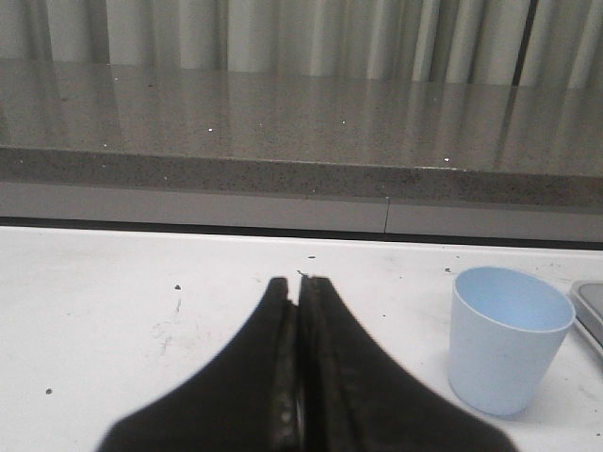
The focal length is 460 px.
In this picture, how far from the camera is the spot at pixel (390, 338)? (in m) 0.394
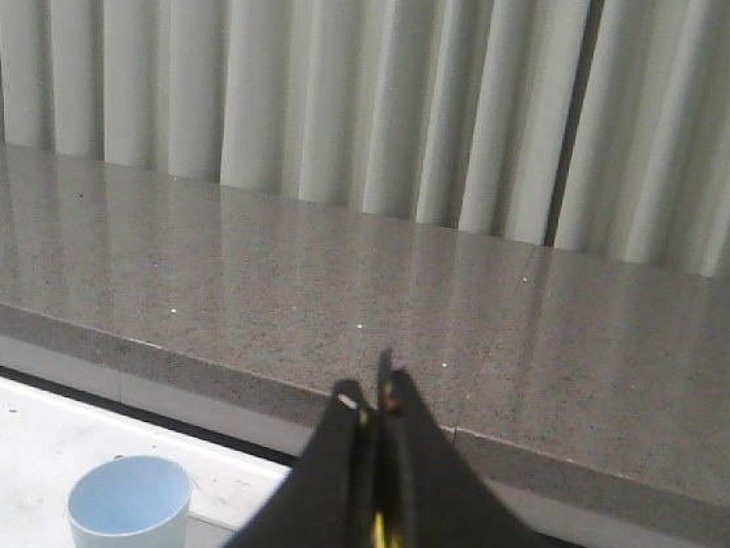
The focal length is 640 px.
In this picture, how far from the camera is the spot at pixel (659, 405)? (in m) 0.645
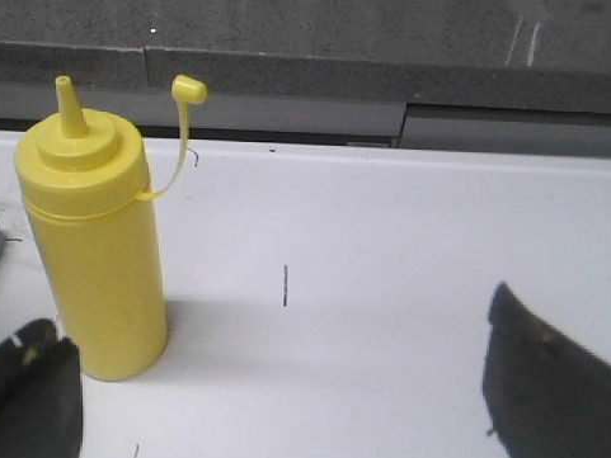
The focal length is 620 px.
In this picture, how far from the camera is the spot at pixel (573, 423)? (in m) 0.090
